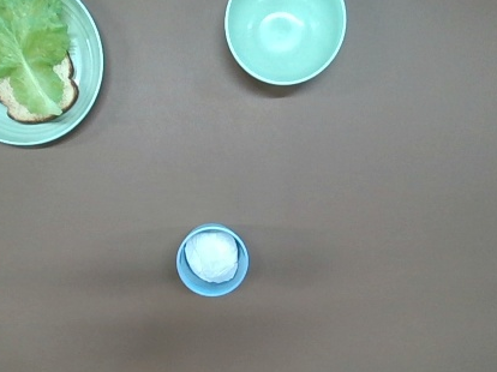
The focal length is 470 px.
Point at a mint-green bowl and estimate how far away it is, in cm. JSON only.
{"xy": [285, 15], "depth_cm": 55.0}
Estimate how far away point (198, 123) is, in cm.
58.6
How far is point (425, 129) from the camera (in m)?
0.59
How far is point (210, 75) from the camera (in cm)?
57.5
